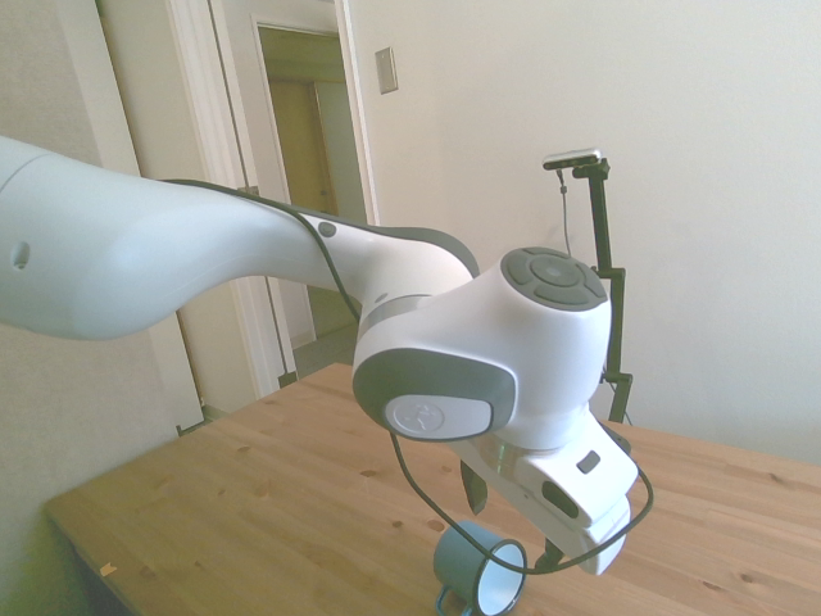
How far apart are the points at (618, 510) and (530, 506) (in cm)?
8.0
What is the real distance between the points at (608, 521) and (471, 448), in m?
0.14
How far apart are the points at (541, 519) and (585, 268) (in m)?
0.23
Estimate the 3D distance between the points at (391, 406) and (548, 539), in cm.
23.4
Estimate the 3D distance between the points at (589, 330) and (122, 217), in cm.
28.0
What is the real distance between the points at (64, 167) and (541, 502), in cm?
41.3
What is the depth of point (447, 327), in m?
0.32
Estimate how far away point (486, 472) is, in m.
0.47
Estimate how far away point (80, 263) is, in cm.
27.1
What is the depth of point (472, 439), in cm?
47.1
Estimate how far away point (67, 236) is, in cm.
26.8
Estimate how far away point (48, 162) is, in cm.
28.3
